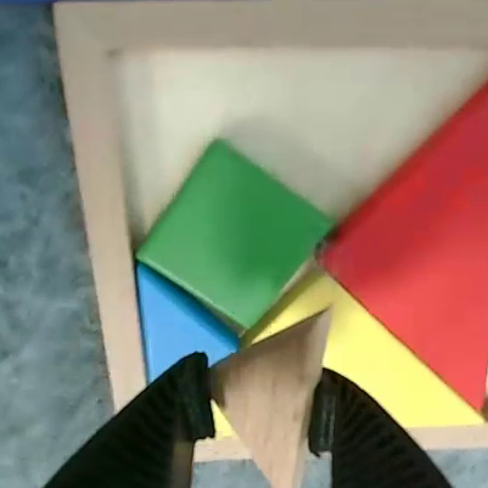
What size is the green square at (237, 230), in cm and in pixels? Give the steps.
Actual size ≈ 3.5 cm
Opposite edges: (192, 292), (275, 179)
Size in the image = sqrt((275 - 192)^2 + (292 - 179)^2) = 140 px
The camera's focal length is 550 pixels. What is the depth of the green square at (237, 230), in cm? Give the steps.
Distance from the camera = focal length * actual size / size in the image = 550 * 3.5 / 140 = 13.8 cm
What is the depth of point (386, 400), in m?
0.157
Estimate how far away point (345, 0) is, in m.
0.119
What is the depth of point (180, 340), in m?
0.145
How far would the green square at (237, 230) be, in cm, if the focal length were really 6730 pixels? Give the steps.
Distance from the camera = focal length * actual size / size in the image = 6730 * 3.5 / 140 = 168.2 cm
